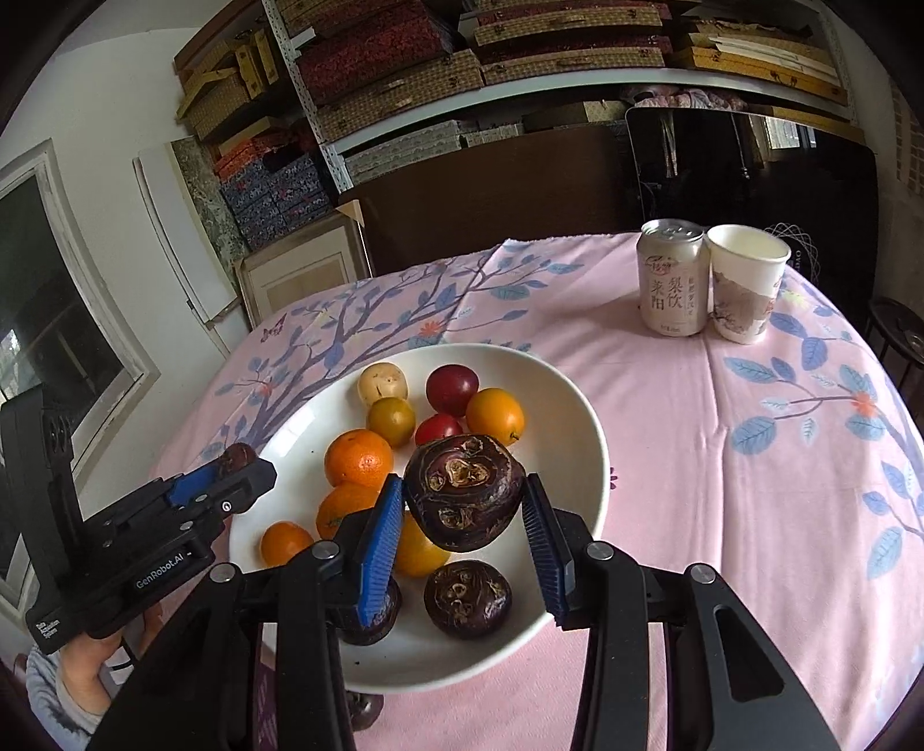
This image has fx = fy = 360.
Pushed sideways the long way to the frame's border, which border does the paper cup hit, left or right?
Left
If a curtain were drawn across the photo starting from the left edge, would the paper cup be hidden before the centre is?
No
